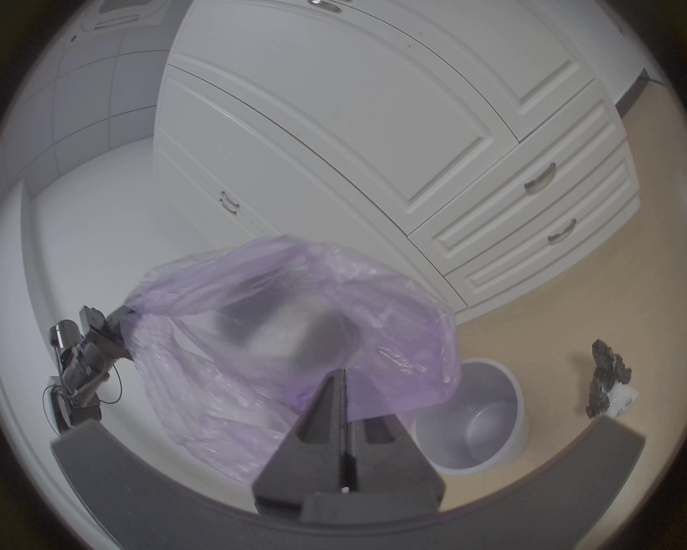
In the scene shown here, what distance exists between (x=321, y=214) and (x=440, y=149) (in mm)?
395

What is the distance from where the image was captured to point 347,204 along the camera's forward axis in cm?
54.0

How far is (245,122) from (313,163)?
29.4cm

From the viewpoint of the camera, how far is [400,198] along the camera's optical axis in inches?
18.73

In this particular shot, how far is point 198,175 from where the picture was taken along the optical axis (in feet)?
2.162

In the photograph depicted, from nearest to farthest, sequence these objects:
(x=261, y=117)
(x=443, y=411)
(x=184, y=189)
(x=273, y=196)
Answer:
1. (x=443, y=411)
2. (x=261, y=117)
3. (x=273, y=196)
4. (x=184, y=189)

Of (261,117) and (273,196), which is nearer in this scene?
(261,117)

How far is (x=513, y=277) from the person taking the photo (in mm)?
469

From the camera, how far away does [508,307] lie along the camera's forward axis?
52.5 cm

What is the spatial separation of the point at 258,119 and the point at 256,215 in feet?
1.172

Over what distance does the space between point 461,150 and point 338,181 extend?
0.337 m

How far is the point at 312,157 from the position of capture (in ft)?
1.578

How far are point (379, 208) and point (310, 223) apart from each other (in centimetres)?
24.4

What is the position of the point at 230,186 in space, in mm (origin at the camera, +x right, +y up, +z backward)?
(-459, 365, -640)

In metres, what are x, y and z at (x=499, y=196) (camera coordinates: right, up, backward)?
(0.398, 0.200, -0.363)

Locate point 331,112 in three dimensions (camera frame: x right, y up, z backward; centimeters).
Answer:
(-2.9, 42.4, -38.6)

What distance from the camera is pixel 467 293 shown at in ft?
1.872

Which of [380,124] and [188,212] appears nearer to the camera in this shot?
[380,124]

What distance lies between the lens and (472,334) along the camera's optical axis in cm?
59.8

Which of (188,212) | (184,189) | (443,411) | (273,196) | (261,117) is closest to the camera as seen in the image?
(443,411)

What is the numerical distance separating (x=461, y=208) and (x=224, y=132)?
2.687ft

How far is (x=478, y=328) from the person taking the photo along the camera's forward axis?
0.591m

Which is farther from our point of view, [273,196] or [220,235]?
[220,235]
